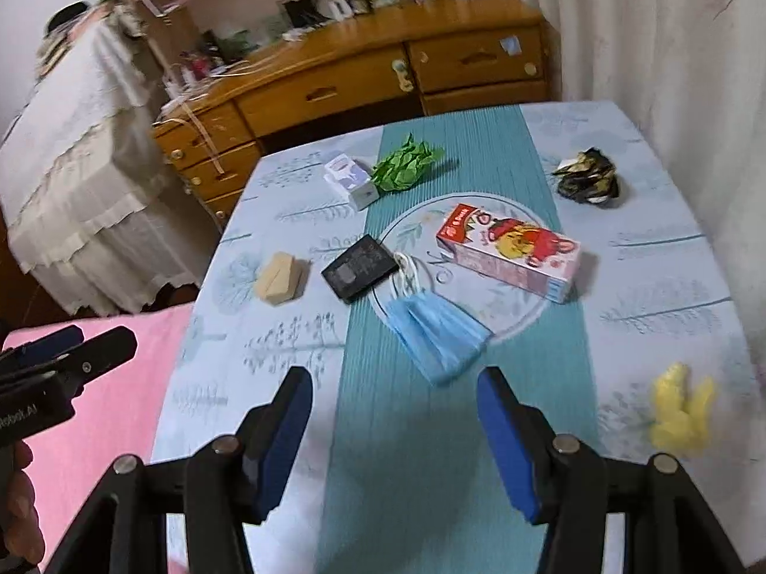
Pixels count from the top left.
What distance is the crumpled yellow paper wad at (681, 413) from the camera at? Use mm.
~180 millimeters
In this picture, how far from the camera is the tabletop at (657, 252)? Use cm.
~30 centimeters
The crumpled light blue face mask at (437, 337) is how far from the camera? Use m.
~0.30 meters
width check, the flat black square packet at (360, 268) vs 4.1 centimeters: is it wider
yes
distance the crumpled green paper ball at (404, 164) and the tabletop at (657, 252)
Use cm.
~31 centimeters
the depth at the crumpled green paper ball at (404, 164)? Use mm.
~430 millimeters
